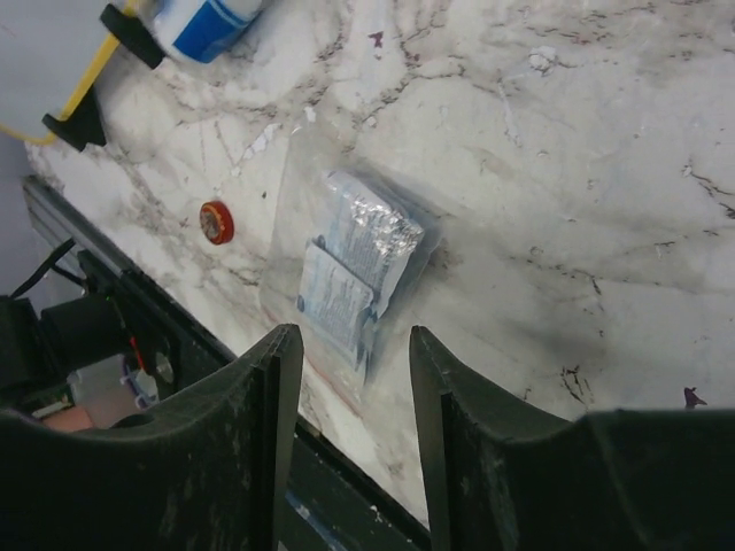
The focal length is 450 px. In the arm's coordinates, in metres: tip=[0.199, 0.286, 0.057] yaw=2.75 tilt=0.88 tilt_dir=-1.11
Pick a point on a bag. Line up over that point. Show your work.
Bag: pixel (356, 264)
Where the gripper would land: (431, 299)
Error right in the picture ≈ -0.028 m
Error up in the picture ≈ 0.012 m
Picture right, in the arm's axes = (cos(yaw), sin(yaw)) = (cos(2.75), sin(2.75)) = (-0.924, 0.382)
Picture up, in the arm's axes = (-sin(yaw), cos(yaw)) = (-0.382, -0.924)
Move = error right × picture right + error up × picture up = -0.028 × (-0.924, 0.382) + 0.012 × (-0.382, -0.924) = (0.021, -0.022) m
Goal = tip + move = (0.199, 0.286) + (0.021, -0.022) = (0.220, 0.264) m
Length of the move = √(0.021² + (-0.022)²) = 0.030 m
Lined up before moving (within 0.02 m)? 0.030 ≥ 0.02, so no
